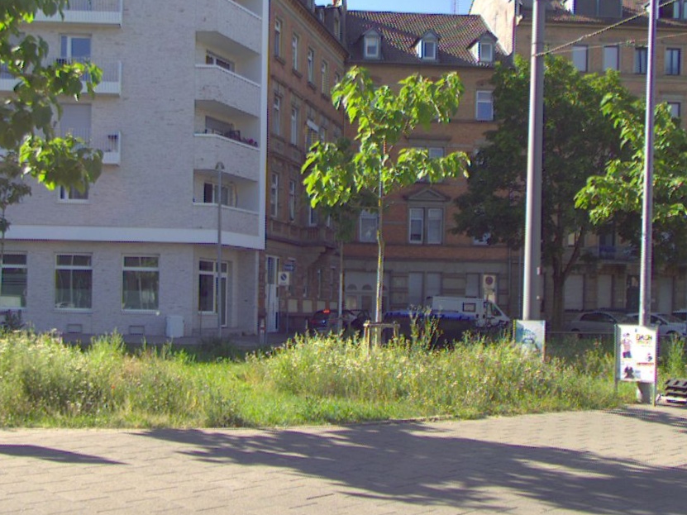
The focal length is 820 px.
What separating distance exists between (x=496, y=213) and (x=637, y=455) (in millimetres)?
24979

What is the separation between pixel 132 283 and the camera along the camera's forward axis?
37.5 m

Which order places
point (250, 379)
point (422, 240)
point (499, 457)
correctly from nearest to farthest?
1. point (499, 457)
2. point (250, 379)
3. point (422, 240)

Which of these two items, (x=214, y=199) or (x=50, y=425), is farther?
(x=214, y=199)

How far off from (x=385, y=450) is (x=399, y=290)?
42628 mm

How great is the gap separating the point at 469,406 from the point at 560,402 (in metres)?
1.90

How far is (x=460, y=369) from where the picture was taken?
40.4 ft

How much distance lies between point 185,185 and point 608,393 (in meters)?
23.4

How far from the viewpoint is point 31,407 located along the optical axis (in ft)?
29.5

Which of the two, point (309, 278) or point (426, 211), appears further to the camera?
point (426, 211)

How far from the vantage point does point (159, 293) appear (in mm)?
33802

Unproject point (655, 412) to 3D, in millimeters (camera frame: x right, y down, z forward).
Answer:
(4377, 2156, 12257)

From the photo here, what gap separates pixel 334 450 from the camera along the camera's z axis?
25.3 ft

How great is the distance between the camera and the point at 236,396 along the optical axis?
1111cm

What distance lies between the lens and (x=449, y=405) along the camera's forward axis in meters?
11.1

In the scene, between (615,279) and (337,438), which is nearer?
(337,438)

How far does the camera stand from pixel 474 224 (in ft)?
112

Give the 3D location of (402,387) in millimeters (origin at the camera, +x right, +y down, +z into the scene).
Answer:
(792, 1753, 11585)

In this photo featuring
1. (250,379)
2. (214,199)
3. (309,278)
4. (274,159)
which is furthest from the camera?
(309,278)

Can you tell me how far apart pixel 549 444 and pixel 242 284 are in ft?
96.2

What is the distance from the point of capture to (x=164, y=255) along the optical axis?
33818 millimetres

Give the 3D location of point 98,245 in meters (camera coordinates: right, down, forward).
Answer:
(-10.23, -0.53, 33.41)

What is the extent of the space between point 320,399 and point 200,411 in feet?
5.67
